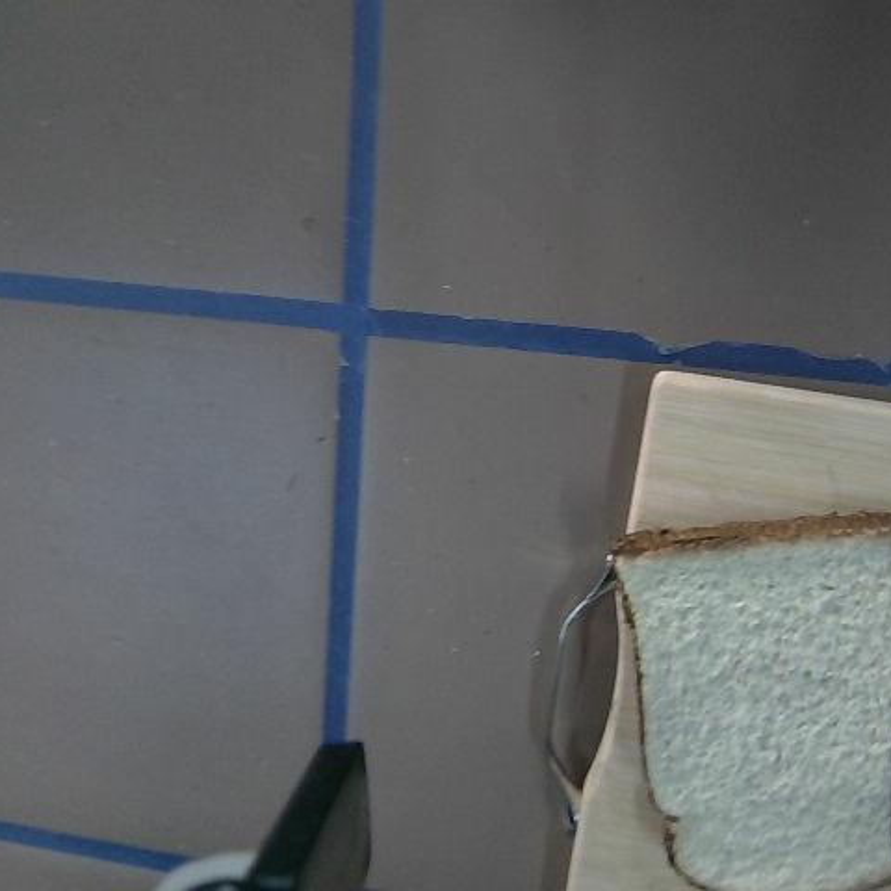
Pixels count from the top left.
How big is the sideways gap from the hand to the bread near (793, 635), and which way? 64 millimetres right
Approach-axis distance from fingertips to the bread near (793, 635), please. 121 millimetres
